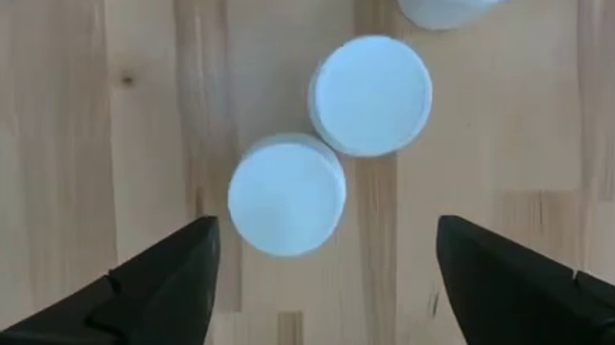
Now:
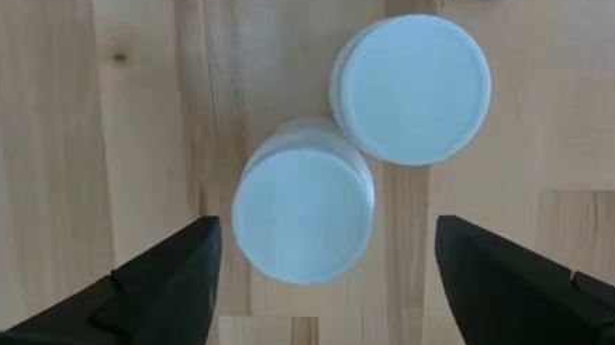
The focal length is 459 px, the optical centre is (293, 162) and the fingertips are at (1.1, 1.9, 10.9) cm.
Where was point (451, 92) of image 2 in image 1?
[401, 94]
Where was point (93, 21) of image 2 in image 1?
[105, 50]
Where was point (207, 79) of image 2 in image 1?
[203, 98]
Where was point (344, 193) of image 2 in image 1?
[321, 182]
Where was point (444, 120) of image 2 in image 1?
[396, 116]
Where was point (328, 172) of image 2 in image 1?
[307, 161]
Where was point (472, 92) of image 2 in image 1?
[417, 94]
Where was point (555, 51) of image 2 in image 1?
[495, 74]
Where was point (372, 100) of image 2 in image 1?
[340, 102]
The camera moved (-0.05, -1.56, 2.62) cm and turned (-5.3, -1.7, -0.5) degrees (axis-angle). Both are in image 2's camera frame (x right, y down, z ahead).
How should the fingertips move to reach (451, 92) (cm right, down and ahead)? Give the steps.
Match in image 1: (401, 94)
Lens distortion: small
With the camera's turn undone = (401, 94) rotated by (5.3, 1.7, 0.5) degrees = (418, 50)
Parallax in y = 50 - 92 = -42 px
Pixels from centre = 50 - 162 = -112 px
Depth = (focal length * move down - pixels from centre * move ahead) / parallax = (459 * (-1.56) - (-112) * 2.62) / (-42) = (-716.04 - (-293.44)) / (-42) = -422.6 / (-42) = 10.1 cm
Right of the camera = (x - centre x) * depth / focal length = (451 - 293) * 10.1 / 459 = 3.5 cm
Down from the camera = (y - centre y) * depth / focal length = (92 - 162) * 10.1 / 459 = -1.5 cm
Offset = (right, down, depth) - fingertips = (3.5, -1.5, 10.1) - (1.1, 1.9, 10.9) = (2.4, -3.4, -0.8) cm
Between the fingers? no
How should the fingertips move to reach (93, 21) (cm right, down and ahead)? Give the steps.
Match in image 1: (105, 50)
Lens distortion: small
With the camera's turn undone = (105, 50) rotated by (5.3, 1.7, 0.5) degrees = (117, 4)
Parallax in x = 117 - 93 = 24 px
Pixels from centre = 117 - 293 = -176 px
Depth = (focal length * move right - pixels from centre * move ahead) / parallax = (459 * (-0.05) - (-176) * 2.62) / 24 = (-22.95 - (-461.12)) / 24 = 438.17 / 24 = 18.3 cm
Right of the camera = (x - centre x) * depth / focal length = (93 - 293) * 18.3 / 459 = -8.0 cm
Down from the camera = (y - centre y) * depth / focal length = (21 - 162) * 18.3 / 459 = -5.6 cm
Offset = (right, down, depth) - fingertips = (-8.0, -5.6, 18.3) - (1.1, 1.9, 10.9) = (-9.1, -7.5, 7.4) cm
Between the fingers? no
